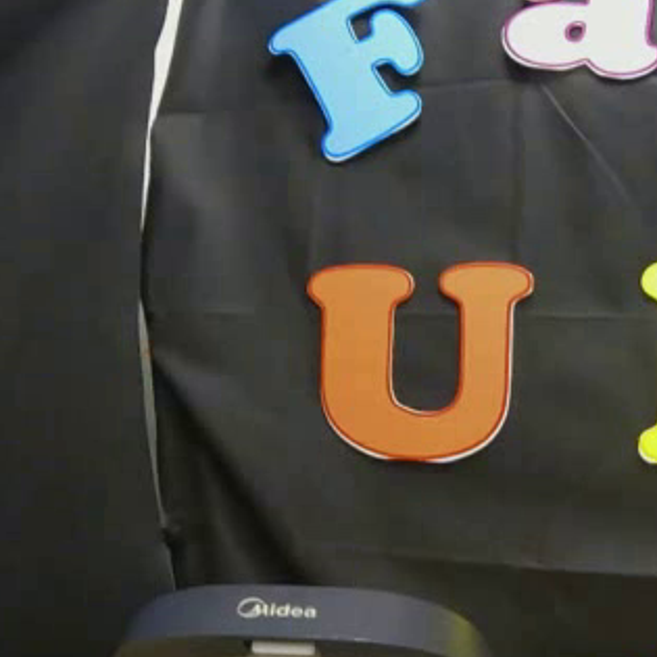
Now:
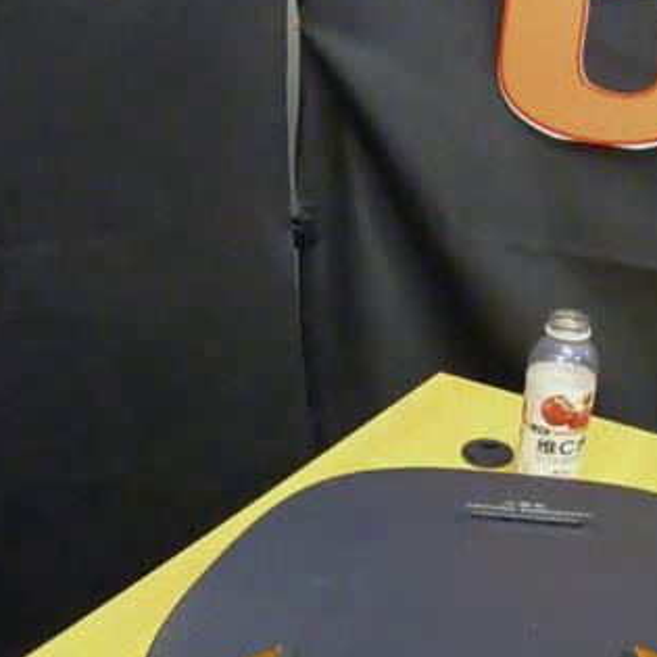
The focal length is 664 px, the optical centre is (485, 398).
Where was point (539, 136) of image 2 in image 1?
[361, 456]
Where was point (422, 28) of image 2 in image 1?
[253, 352]
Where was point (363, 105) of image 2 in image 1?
[210, 431]
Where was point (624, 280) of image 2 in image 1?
[448, 571]
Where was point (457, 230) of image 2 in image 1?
[301, 535]
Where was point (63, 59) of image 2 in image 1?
out of view
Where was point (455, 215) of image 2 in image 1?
[298, 522]
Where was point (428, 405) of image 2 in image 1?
out of view
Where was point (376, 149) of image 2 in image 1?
[225, 463]
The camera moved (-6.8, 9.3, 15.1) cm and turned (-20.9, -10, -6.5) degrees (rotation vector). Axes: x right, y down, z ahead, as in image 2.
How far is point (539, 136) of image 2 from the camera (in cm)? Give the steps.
Match in image 1: (361, 456)
Lens distortion: too large to triangulate
Depth by eye ≈ 71.7 cm
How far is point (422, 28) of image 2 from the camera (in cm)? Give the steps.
Match in image 1: (253, 352)
Lens distortion: too large to triangulate
Depth by eye ≈ 70.4 cm
